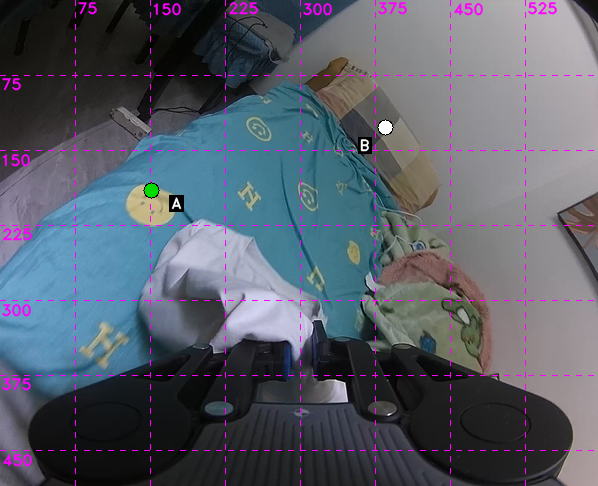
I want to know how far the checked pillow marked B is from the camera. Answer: About 104.6 cm
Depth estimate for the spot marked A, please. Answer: About 35.6 cm
